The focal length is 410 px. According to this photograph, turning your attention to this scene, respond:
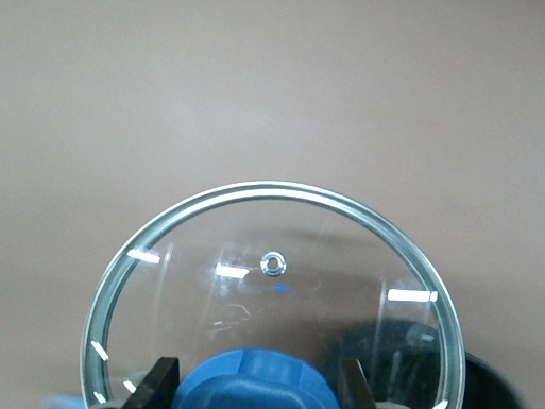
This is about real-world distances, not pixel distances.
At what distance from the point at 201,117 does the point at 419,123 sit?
0.620 feet

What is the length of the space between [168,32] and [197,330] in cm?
25.3

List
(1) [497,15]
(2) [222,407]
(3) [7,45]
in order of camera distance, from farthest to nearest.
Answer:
(3) [7,45]
(1) [497,15]
(2) [222,407]

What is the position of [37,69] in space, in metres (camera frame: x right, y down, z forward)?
(-0.207, -0.119, 0.371)

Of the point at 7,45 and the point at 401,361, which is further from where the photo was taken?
the point at 7,45

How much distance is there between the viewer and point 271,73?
1.179ft

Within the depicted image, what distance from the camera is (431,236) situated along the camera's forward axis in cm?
35.6

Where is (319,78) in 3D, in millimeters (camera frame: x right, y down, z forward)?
(40, -108, 357)

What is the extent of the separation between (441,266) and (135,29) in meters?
0.338

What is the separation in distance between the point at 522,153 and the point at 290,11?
23.4cm

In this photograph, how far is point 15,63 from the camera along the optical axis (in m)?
0.372

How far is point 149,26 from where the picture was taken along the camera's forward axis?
0.364 m

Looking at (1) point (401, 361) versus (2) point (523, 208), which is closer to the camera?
(1) point (401, 361)

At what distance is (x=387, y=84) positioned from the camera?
354mm

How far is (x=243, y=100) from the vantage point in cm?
36.2

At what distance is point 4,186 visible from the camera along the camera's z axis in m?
0.377

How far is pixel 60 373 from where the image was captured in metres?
0.380

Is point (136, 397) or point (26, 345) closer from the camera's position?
point (136, 397)

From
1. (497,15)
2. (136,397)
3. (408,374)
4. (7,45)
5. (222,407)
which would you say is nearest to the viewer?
(136,397)

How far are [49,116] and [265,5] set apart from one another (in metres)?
0.213

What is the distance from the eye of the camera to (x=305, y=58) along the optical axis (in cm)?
35.7

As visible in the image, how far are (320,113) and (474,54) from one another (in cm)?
14.0

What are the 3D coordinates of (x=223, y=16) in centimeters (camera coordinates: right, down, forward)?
(-4.2, -16.1, 36.0)
